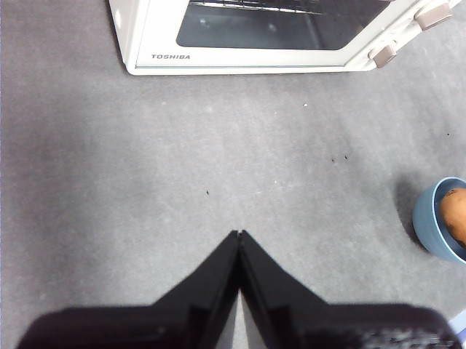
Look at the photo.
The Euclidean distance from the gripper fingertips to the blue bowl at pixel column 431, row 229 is three hundred ninety-two millimetres.
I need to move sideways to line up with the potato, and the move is two hundred eighty-nine millimetres to the right.
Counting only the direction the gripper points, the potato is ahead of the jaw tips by three hundred one millimetres.
